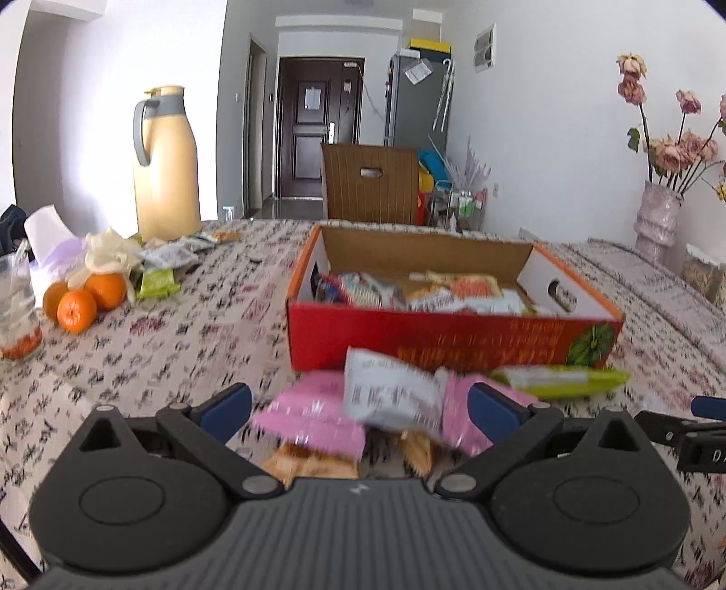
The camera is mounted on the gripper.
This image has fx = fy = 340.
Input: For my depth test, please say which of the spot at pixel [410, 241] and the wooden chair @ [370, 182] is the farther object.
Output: wooden chair @ [370, 182]
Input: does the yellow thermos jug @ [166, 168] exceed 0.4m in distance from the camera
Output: Yes
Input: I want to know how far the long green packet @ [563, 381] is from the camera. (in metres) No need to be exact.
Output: 0.24
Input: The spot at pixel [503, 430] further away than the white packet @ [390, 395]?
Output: No
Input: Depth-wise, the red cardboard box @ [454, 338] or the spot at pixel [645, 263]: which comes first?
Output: red cardboard box @ [454, 338]
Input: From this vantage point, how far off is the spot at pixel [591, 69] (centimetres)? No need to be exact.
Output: 85
